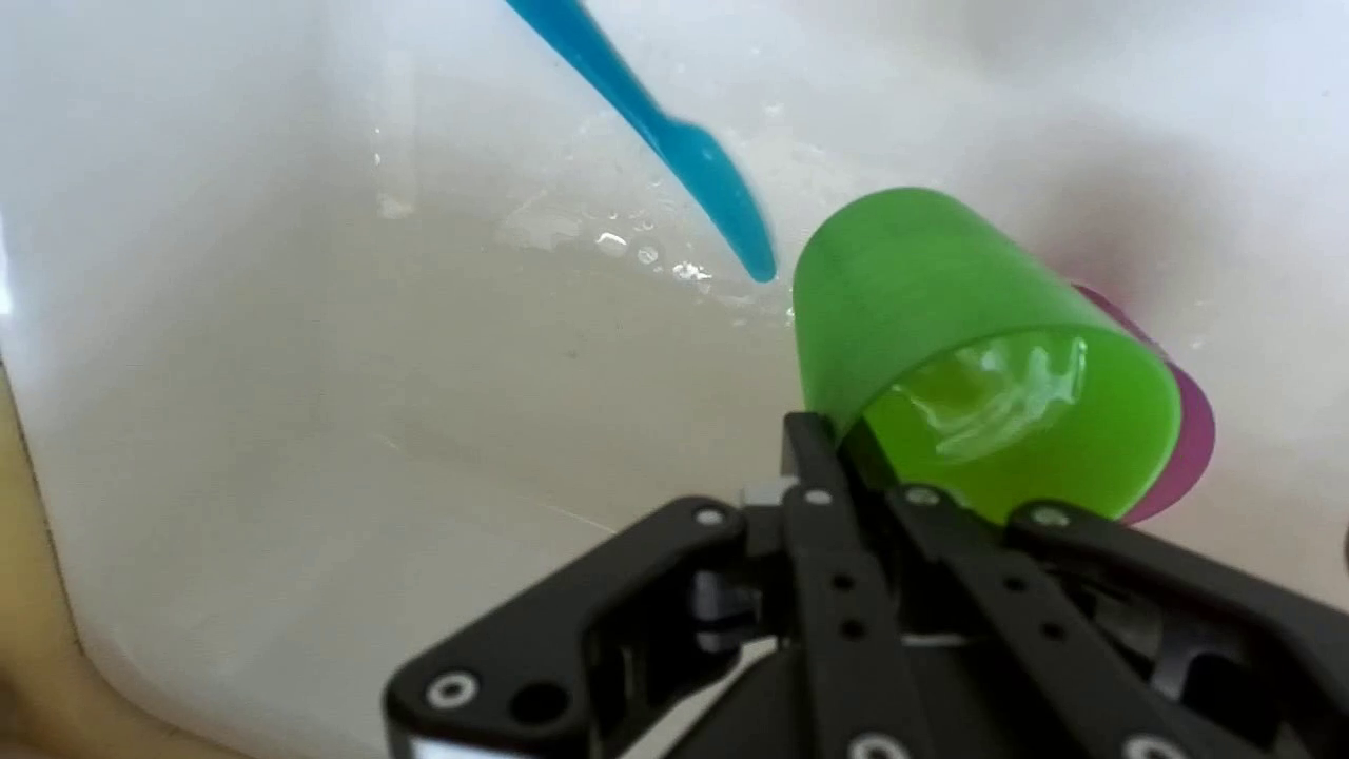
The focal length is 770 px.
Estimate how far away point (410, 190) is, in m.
0.368
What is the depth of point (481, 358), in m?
0.408
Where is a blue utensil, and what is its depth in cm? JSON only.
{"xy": [676, 137], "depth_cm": 32.5}
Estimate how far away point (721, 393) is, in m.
0.386
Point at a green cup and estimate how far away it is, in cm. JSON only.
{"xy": [907, 273], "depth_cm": 16.8}
